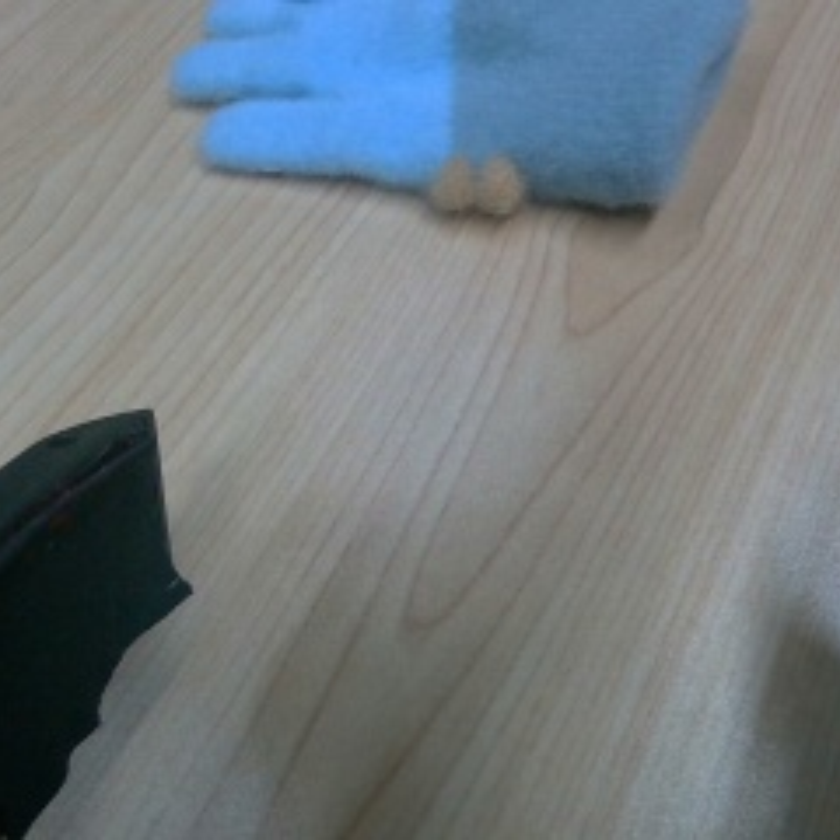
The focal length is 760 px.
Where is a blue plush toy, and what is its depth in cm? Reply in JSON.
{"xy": [488, 103], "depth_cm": 15.3}
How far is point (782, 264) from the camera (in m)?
0.14
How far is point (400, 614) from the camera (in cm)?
11.4
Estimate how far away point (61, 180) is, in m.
0.18
